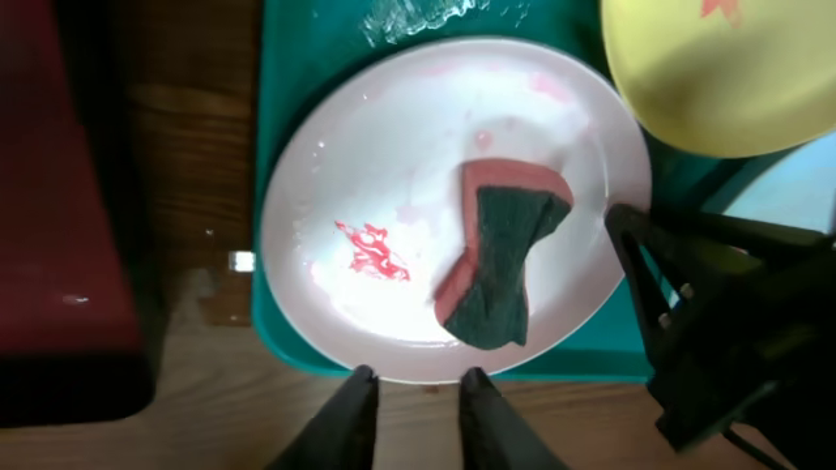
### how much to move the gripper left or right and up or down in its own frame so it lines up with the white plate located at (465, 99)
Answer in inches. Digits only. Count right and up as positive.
+0.8, +1.7

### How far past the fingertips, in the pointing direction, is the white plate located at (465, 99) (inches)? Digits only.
4.8

